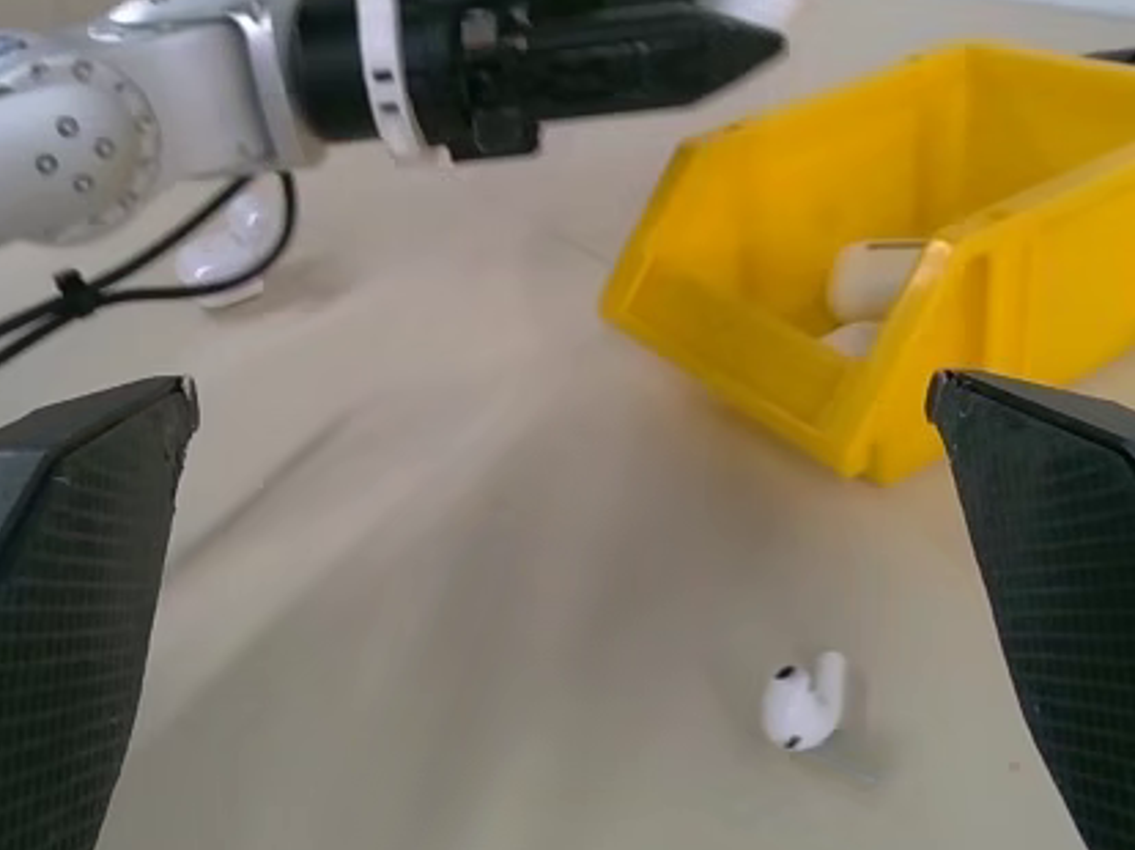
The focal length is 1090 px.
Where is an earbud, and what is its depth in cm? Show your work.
Location: (804, 700)
Edge pixels: (763, 701), (843, 701)
Apparent size = 843 - 763 = 80 px
Physical size ≈ 1.7 cm
Depth = focal length * physical size / apparent size = 1090 * 1.7 / 80 = 23.2 cm
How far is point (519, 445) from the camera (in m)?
0.360
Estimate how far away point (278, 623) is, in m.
0.302
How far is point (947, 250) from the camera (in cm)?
27.3
